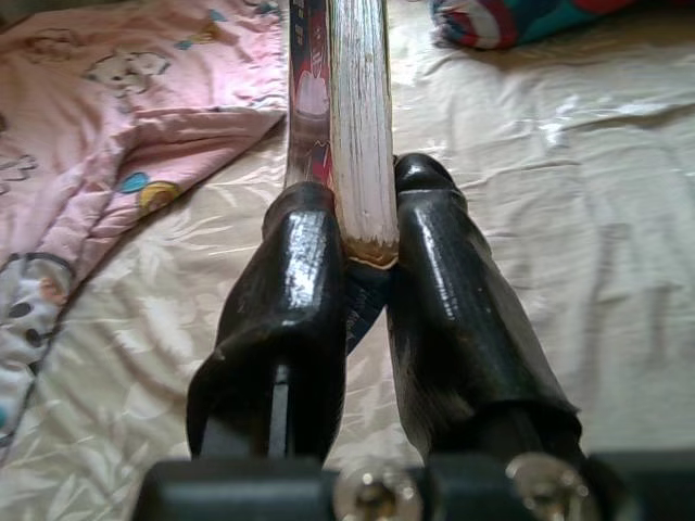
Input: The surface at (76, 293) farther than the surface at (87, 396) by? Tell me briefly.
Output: 3.5 inches more distance.
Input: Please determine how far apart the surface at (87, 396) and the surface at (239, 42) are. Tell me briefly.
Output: Close to 29.7 inches.
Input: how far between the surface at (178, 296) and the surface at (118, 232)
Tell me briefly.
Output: I'd say 5.5 inches.
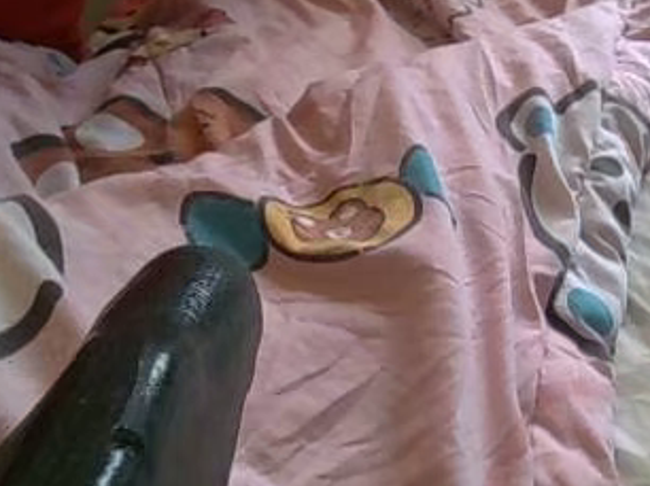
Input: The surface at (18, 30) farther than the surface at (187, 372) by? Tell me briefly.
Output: 24.8 inches more distance.
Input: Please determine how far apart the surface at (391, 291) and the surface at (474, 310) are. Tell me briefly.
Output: Close to 1.7 inches.
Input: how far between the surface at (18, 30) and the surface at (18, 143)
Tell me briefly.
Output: I'd say 9.6 inches.
